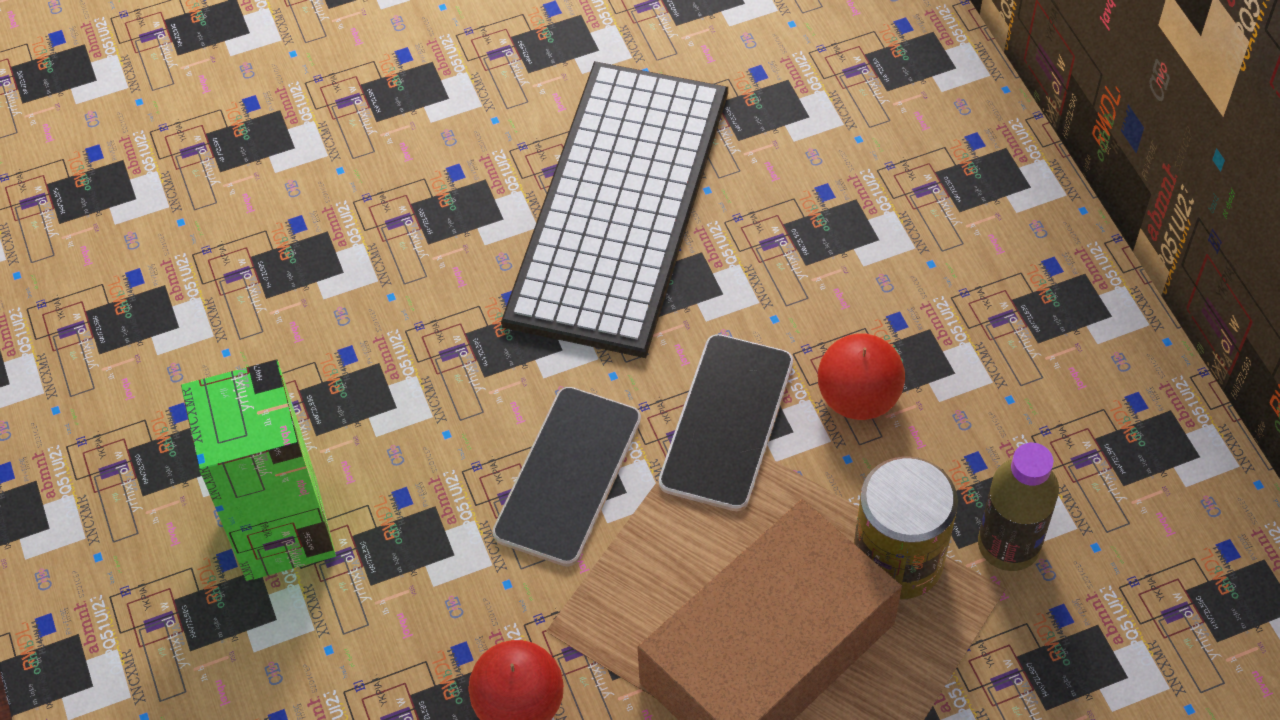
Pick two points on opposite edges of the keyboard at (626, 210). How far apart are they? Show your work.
Real size ≈ 13.1 cm
Opposite edges: (549, 186), (685, 229)
Size in the image = √((685 - 549)² + (229 - 186)²) = 143 px
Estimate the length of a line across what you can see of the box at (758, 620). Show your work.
Real size ≈ 12.1 cm
Opposite edges: (717, 574), (822, 692)
Size in the image = √((822 - 717)² + (692 - 574)²) = 158 px
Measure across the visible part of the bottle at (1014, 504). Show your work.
Real size ≈ 4.9 cm
Opposite edges: (988, 497), (1051, 515)
Size in the image = √((1051 - 988)² + (515 - 497)²) = 66 px
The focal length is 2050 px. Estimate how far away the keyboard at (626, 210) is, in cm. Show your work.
Distance = focal length × real size / size in the image = 2050 × 13.1 / 143 = 187.8 cm
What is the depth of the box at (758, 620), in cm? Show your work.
Distance = focal length × real size / size in the image = 2050 × 12.1 / 158 = 157.0 cm
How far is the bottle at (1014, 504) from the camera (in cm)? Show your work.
Distance = focal length × real size / size in the image = 2050 × 4.9 / 66 = 152.2 cm
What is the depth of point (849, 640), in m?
1.561
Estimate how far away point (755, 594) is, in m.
1.570
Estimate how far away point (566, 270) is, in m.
1.801
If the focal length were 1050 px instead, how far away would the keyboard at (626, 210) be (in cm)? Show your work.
Distance = focal length × real size / size in the image = 1050 × 13.1 / 143 = 96.2 cm
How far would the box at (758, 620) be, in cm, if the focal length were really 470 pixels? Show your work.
Distance = focal length × real size / size in the image = 470 × 12.1 / 158 = 36.0 cm
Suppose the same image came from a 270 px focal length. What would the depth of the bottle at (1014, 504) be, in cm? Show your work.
Distance = focal length × real size / size in the image = 270 × 4.9 / 66 = 20.0 cm
